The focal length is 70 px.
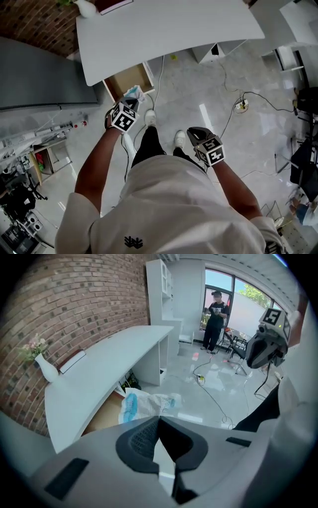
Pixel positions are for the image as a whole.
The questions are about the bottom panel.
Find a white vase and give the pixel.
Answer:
(47,371)

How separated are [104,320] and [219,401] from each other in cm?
207.5

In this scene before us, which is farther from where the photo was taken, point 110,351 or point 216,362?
point 216,362

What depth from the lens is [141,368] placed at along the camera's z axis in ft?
3.781

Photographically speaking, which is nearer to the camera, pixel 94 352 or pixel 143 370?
pixel 94 352

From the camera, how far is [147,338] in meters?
0.607

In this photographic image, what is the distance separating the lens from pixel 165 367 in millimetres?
1440

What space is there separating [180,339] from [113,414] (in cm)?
189.8

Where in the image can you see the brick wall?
(74,308)

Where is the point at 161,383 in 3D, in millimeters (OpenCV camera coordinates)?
(20, 60, 1366)

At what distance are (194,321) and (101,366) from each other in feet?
10.984

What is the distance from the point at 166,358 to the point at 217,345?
2.567 metres

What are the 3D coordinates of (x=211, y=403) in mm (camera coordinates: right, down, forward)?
(829, 384, 1050)

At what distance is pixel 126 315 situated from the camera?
0.926 meters

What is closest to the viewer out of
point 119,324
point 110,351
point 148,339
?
point 110,351

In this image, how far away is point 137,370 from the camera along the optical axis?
1.229 m

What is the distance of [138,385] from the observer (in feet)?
4.200

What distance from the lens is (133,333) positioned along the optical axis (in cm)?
74.3

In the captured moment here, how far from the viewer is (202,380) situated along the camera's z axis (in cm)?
136.5
